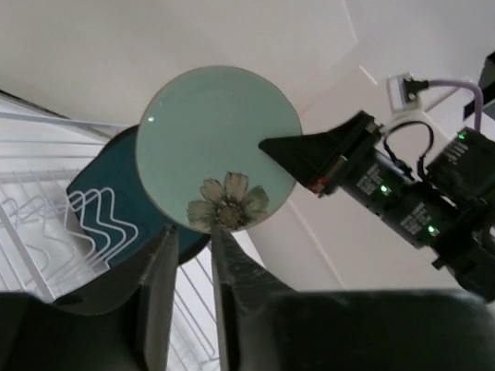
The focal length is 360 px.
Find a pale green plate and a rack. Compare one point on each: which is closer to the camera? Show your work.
Pale green plate: at (205, 172), depth: about 43.3 cm
Rack: at (7, 166), depth: about 50.5 cm
Compare the depths: 43.3 < 50.5
Closer: pale green plate
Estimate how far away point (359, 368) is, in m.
0.03
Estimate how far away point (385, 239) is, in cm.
88.7
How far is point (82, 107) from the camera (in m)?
0.70
